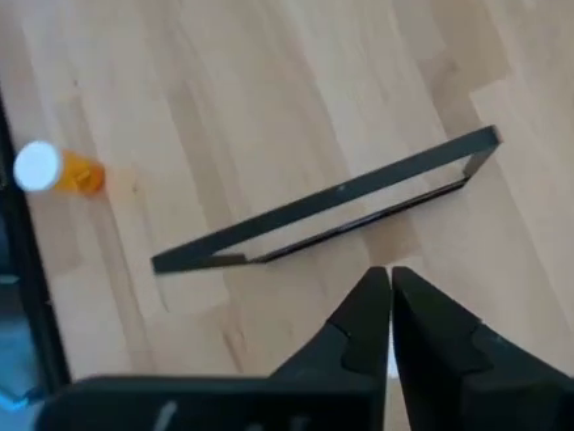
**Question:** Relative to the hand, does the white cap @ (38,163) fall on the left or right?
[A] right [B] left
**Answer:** B

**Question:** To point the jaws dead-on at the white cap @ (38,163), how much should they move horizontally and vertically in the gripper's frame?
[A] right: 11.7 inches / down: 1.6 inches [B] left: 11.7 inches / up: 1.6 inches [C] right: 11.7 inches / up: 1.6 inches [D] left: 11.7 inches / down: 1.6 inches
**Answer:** D

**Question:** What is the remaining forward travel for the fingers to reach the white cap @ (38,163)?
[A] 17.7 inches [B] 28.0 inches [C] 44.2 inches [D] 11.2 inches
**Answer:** D

